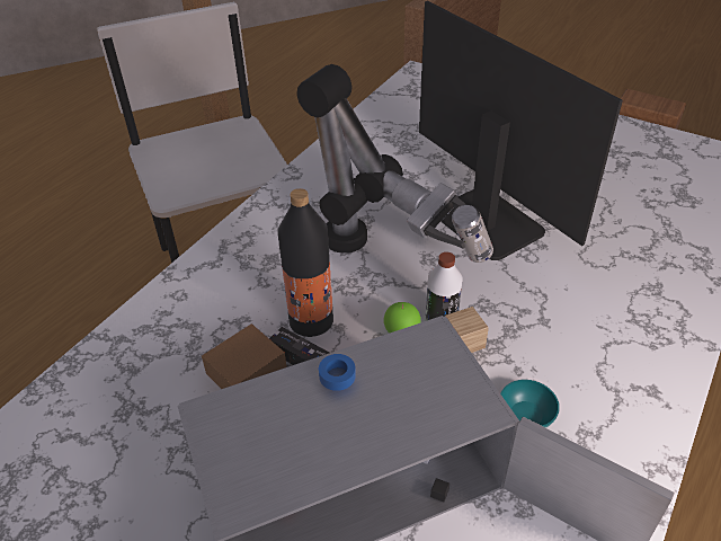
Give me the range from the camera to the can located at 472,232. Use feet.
4.2
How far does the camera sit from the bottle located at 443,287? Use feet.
4.2
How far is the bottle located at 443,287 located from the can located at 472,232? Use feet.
0.4
